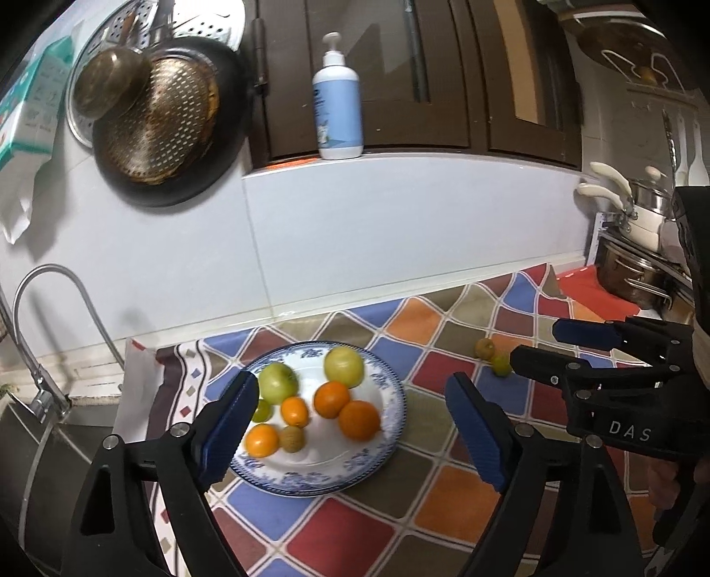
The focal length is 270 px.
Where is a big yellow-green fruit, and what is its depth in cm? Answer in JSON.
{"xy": [344, 365], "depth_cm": 29.7}
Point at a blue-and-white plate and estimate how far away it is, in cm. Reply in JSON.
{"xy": [331, 461], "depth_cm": 22.6}
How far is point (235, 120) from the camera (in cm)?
23.5
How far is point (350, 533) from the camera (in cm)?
16.4
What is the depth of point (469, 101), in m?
0.350
